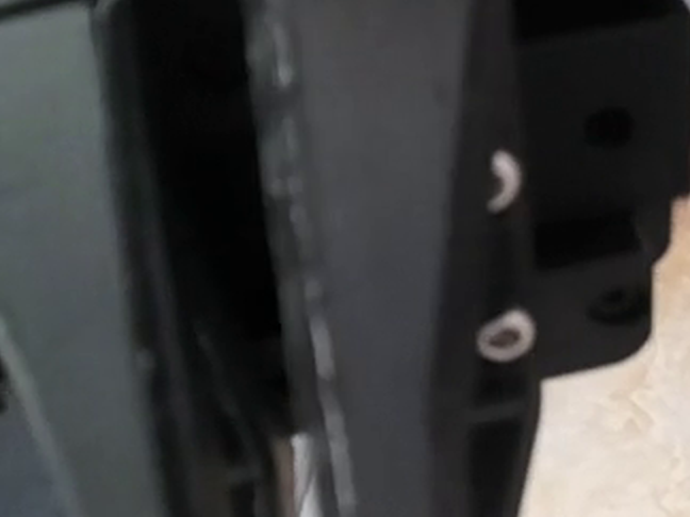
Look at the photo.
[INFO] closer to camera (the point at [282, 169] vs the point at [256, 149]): the point at [282, 169]
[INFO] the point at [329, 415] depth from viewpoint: 0.073 m
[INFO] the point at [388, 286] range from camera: 0.076 m
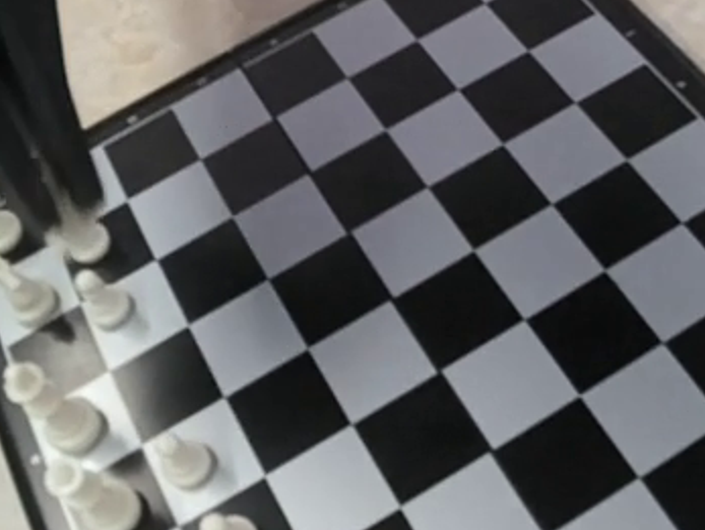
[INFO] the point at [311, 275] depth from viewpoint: 0.356 m
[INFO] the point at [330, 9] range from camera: 0.417 m
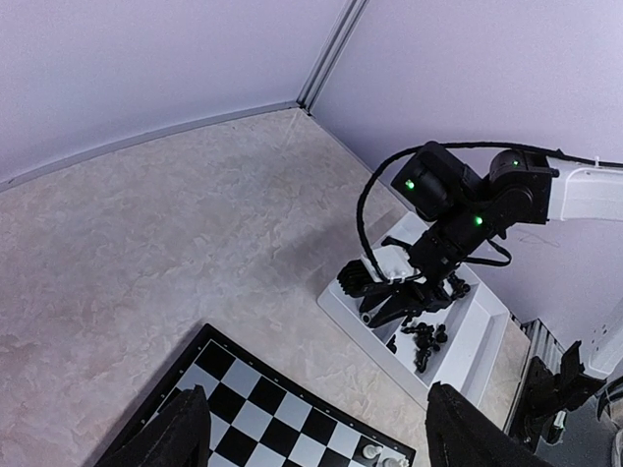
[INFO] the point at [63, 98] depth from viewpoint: 0.354 m
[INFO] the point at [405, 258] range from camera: 0.374 m
